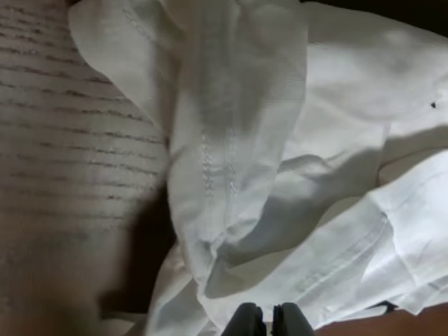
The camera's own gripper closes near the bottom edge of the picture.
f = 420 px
### what's the side-to-side gap from the fingers to the white cloth at column 373, row 186
A rough figure will do.
4 centimeters right

### How far forward is the white cloth at column 373, row 186, measured from the fingertips along where the gripper points? A rough figure will do.
7 centimeters

